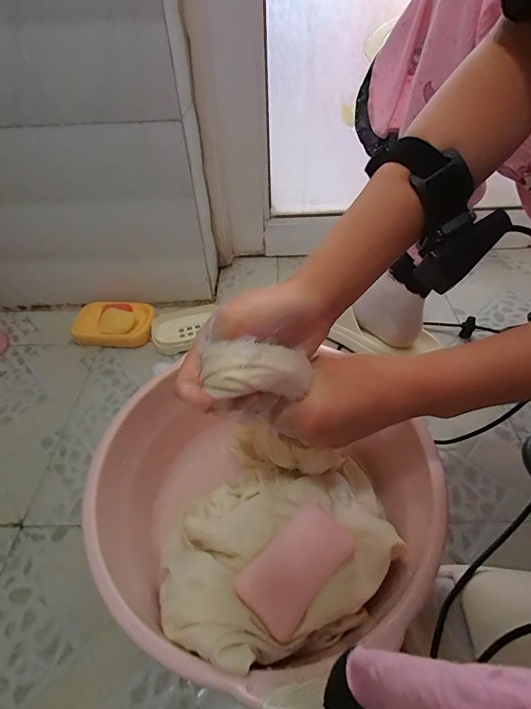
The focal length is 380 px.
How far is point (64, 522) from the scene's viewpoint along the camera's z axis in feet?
1.452

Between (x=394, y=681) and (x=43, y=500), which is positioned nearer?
(x=394, y=681)

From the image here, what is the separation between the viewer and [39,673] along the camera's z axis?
1.148ft

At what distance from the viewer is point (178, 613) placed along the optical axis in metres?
0.267

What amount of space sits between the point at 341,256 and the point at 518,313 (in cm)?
52.6

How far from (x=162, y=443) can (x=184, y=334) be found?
0.258m

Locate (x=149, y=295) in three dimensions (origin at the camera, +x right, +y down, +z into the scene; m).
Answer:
(-0.209, -0.105, 0.689)

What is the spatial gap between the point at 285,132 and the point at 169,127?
21.9cm

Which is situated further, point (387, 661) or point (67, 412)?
point (67, 412)

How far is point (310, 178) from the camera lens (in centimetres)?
69.0

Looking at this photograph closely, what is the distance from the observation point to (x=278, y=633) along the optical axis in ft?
0.879

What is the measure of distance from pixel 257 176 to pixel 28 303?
0.476 metres

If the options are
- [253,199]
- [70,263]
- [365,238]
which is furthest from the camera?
[253,199]

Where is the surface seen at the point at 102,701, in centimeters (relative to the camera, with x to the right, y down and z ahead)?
(-14.2, 30.3, 33.6)

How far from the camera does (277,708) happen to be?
0.230m

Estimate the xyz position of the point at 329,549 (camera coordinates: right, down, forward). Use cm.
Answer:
(5.3, 15.9, 31.3)

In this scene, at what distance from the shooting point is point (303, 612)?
0.279 meters

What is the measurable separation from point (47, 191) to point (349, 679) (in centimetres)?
63.5

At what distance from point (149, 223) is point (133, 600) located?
19.77 inches

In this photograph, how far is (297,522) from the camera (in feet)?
1.064

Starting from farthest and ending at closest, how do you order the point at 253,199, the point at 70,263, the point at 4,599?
the point at 253,199 > the point at 70,263 > the point at 4,599

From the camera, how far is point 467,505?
435 mm

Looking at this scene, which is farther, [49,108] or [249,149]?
[249,149]
